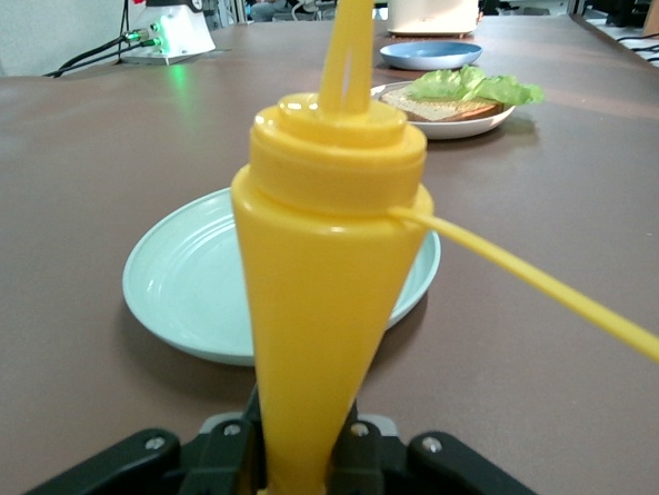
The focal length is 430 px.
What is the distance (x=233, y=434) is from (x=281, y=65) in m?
0.886

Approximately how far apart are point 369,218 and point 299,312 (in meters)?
0.023

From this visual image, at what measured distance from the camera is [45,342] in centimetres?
25.2

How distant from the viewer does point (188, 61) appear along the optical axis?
0.972 metres

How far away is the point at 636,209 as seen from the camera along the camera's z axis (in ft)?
1.116

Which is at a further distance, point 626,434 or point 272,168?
point 626,434

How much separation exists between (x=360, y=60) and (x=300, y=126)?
0.048 feet

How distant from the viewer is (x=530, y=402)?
0.656 feet

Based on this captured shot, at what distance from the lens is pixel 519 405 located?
0.652 feet

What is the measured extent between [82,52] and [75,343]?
1.061 meters

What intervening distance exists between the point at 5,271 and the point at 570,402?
0.373 metres

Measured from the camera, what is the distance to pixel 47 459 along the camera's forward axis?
0.191 m

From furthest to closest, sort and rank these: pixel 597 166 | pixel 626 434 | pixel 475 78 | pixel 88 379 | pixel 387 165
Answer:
pixel 475 78 > pixel 597 166 > pixel 88 379 > pixel 626 434 > pixel 387 165

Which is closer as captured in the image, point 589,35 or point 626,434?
point 626,434

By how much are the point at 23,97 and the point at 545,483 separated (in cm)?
94.9

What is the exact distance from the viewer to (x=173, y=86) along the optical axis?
78.2cm

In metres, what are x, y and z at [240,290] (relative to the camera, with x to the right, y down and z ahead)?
(-0.056, 0.027, 0.272)

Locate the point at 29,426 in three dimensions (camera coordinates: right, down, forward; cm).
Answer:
(-14.2, 8.5, 20.6)

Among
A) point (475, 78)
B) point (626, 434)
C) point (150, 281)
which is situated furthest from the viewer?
point (475, 78)

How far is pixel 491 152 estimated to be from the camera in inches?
17.77

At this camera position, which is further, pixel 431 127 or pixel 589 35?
pixel 589 35

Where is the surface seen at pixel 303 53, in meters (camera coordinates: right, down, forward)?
(-0.059, -0.445, 0.983)

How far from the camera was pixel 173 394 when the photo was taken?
21.6 cm
